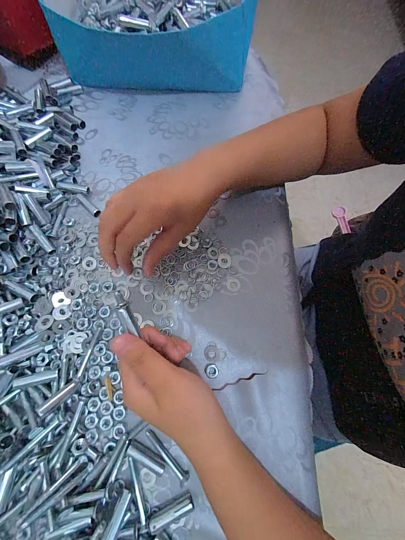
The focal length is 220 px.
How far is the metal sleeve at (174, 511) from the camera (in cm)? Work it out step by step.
Edge pixels: (148, 527), (192, 500)
True size ≈ 4.6 cm
Size in pixels = √((192 − 148)² + (527 − 500)²) = 52 px
Distance from the camera = focal length × true size / size in pixels = 220 × 4.6 / 52 = 19.5 cm
